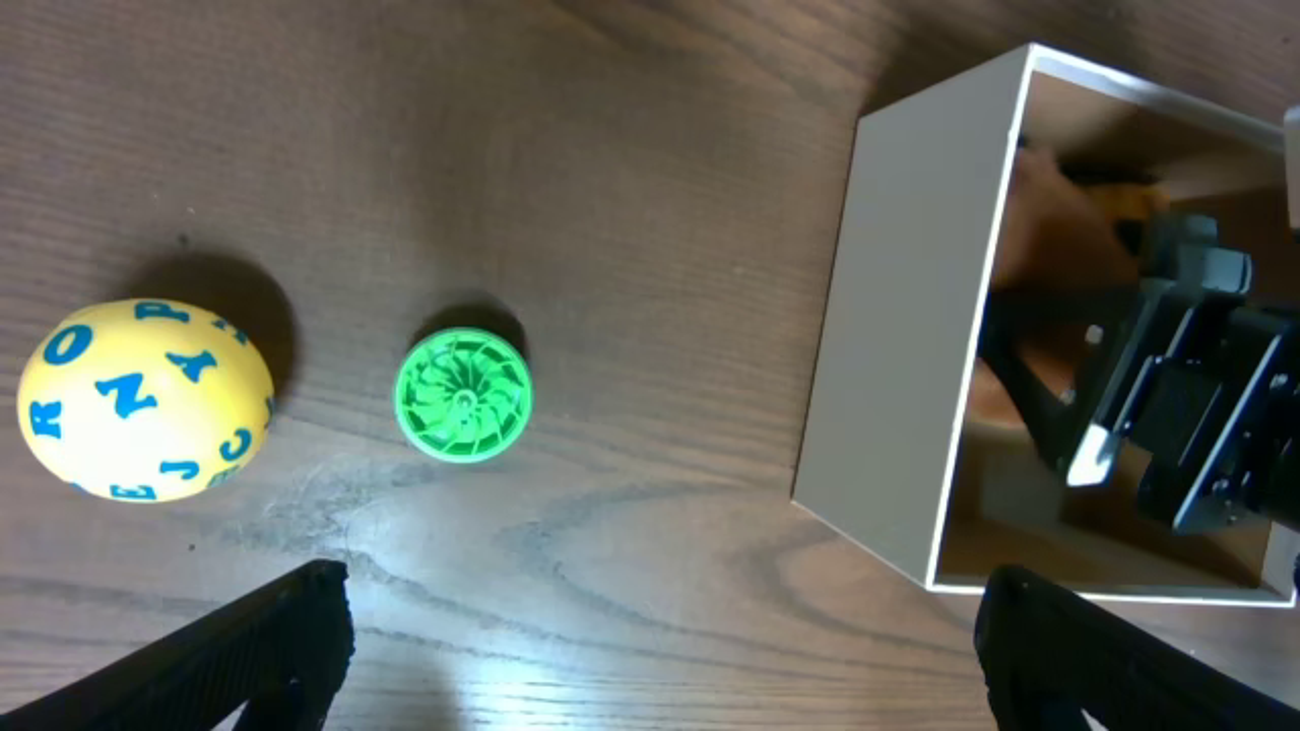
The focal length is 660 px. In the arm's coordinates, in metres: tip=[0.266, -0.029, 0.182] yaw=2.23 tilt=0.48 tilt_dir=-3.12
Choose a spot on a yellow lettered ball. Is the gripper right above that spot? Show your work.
Yellow lettered ball: pixel (147, 396)
Going straight down, the gripper lands at: (525, 420)
Offset right in the picture ≈ -0.111 m
Offset up in the picture ≈ 0.017 m
Picture right, in the arm's axes = (cos(yaw), sin(yaw)) = (cos(2.23), sin(2.23)) = (-0.612, 0.790)
Picture up, in the arm's axes = (-sin(yaw), cos(yaw)) = (-0.790, -0.612)
Move = offset right × picture right + offset up × picture up = -0.111 × (-0.612, 0.790) + 0.017 × (-0.790, -0.612) = (0.055, -0.098) m
Target = tip + move = (0.266, -0.029) + (0.055, -0.098) = (0.321, -0.127) m
Distance to move = √(0.055² + (-0.098)²) = 0.112 m
Lined up (within 0.02 m)? 0.112 ≥ 0.02, so no
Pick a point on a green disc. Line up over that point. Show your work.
Green disc: pixel (462, 388)
Going straight down, the gripper lands at: (525, 420)
Offset right in the picture ≈ -0.023 m
Offset up in the picture ≈ 0.013 m
Picture right, in the arm's axes = (cos(yaw), sin(yaw)) = (cos(2.23), sin(2.23)) = (-0.612, 0.790)
Picture up, in the arm's axes = (-sin(yaw), cos(yaw)) = (-0.790, -0.612)
Move = offset right × picture right + offset up × picture up = -0.023 × (-0.612, 0.790) + 0.013 × (-0.790, -0.612) = (0.004, -0.026) m
Target = tip + move = (0.266, -0.029) + (0.004, -0.026) = (0.270, -0.055) m
Distance to move = √(0.004² + (-0.026)²) = 0.026 m
Lined up before moving (within 0.02 m)? 0.026 ≥ 0.02, so no
